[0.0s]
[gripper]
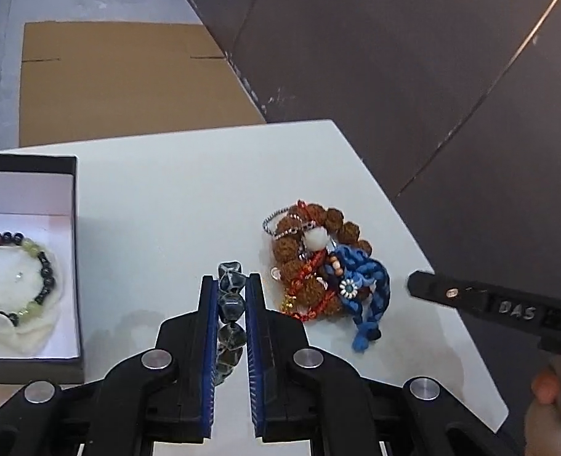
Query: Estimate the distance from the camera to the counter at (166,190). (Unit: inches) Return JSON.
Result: {"value_in": 11}
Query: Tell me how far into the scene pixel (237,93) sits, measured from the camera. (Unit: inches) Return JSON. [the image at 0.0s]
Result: {"value_in": 44}
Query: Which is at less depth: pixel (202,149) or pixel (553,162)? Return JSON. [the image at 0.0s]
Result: {"value": "pixel (202,149)"}
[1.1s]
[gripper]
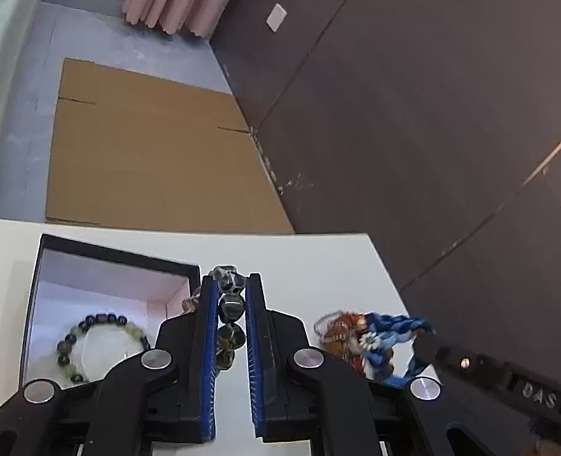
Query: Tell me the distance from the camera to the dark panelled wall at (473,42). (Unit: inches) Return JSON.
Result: {"value_in": 27}
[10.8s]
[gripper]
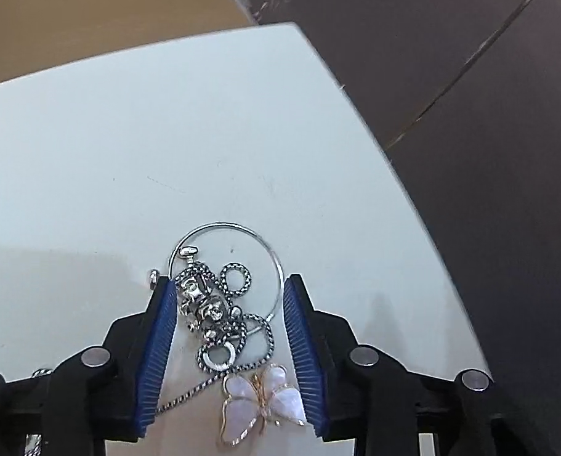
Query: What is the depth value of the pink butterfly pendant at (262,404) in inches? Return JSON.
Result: {"value_in": 6}
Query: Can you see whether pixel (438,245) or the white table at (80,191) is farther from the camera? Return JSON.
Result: {"value": "pixel (438,245)"}
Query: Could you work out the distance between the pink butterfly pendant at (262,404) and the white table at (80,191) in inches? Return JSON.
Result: {"value_in": 5}
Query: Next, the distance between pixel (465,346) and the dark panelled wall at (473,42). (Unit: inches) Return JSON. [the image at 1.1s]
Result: {"value_in": 26}
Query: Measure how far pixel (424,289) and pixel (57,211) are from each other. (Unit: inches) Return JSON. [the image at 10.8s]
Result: {"value_in": 7}
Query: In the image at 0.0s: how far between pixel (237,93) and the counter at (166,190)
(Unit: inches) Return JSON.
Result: {"value_in": 37}
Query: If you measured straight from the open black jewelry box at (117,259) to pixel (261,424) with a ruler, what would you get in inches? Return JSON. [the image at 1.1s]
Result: {"value_in": 7}
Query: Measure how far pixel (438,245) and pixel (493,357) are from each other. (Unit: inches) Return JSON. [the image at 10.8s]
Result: {"value_in": 9}
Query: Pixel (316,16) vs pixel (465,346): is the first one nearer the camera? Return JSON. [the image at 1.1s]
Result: {"value": false}
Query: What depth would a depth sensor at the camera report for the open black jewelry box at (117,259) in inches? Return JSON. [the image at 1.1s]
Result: {"value_in": 9}
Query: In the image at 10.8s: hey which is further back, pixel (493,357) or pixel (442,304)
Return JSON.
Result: {"value": "pixel (493,357)"}
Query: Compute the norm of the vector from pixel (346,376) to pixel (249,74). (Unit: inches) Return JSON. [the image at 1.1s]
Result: {"value_in": 57}
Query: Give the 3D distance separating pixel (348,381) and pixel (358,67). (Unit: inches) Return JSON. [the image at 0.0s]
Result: {"value_in": 33}
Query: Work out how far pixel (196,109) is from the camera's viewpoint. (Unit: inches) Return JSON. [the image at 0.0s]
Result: {"value_in": 40}
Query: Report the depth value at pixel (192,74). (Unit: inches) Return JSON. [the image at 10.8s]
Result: {"value_in": 8}
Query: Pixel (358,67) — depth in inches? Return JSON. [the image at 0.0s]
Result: {"value_in": 31}
